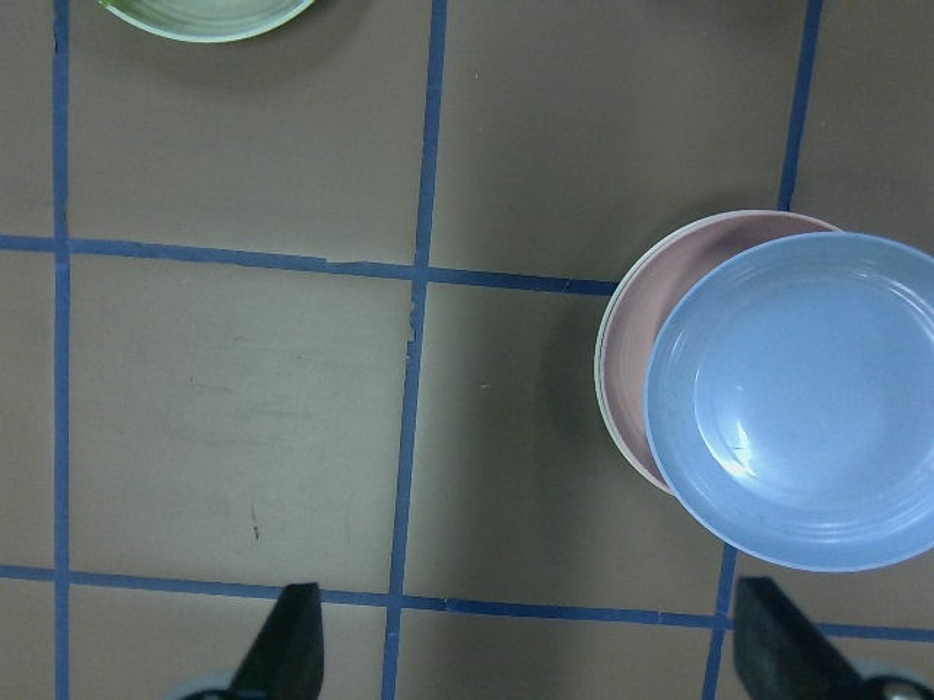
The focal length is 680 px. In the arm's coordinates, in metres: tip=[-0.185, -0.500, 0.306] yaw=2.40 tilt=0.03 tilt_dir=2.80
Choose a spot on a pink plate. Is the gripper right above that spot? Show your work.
Pink plate: at (663, 276)
Going straight down, the gripper lands at: (480, 388)
Gap right in the image ≈ 0.121 m
Gap up in the image ≈ 0.077 m
Image right, in the arm's axes = (cos(yaw), sin(yaw)) = (cos(2.40), sin(2.40)) = (-0.737, 0.675)
Image up, in the arm's axes = (-sin(yaw), cos(yaw)) = (-0.675, -0.737)
Move = gap right × image right + gap up × image up = 0.121 × (-0.737, 0.675) + 0.077 × (-0.675, -0.737) = (-0.141, 0.025) m
Target = tip + move = (-0.185, -0.500) + (-0.141, 0.025) = (-0.326, -0.475) m
Length of the move = √((-0.141)² + 0.025²) = 0.143 m
Lined up (within 0.02 m)? 0.143 ≥ 0.02, so no
